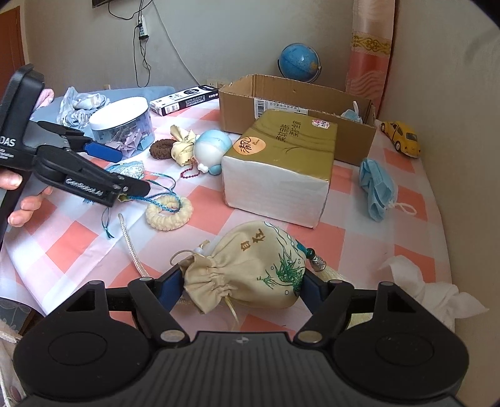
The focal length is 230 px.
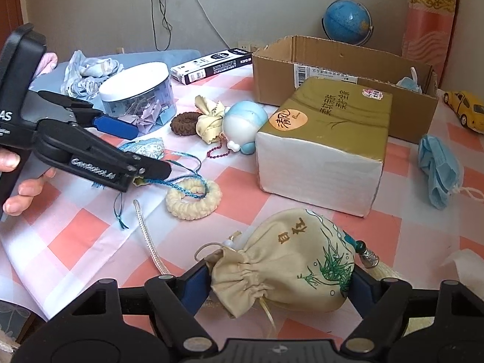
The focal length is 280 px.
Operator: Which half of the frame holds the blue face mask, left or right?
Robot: Right.
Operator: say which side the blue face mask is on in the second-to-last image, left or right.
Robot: Right.
